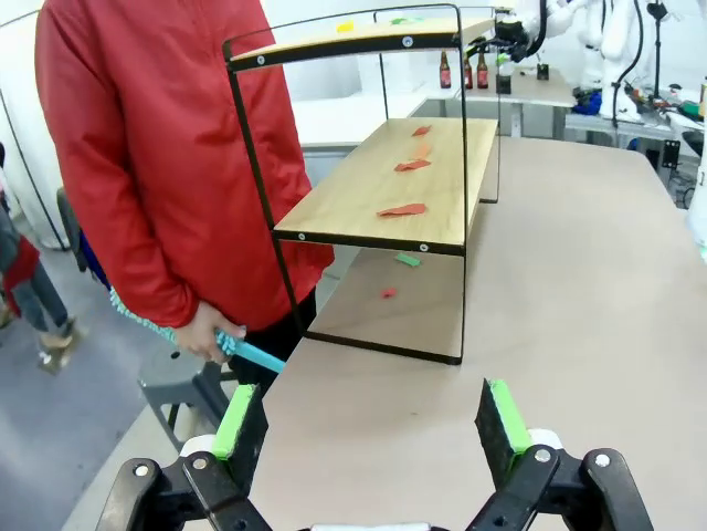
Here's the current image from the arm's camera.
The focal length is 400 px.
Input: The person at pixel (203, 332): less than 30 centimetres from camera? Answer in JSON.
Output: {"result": false}
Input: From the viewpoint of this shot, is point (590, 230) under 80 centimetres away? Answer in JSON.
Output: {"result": true}
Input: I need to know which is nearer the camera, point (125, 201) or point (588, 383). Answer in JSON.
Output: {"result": "point (588, 383)"}
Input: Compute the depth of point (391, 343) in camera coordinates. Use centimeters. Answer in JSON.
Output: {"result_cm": 48.1}
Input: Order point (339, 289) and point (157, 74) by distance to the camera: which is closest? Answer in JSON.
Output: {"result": "point (157, 74)"}
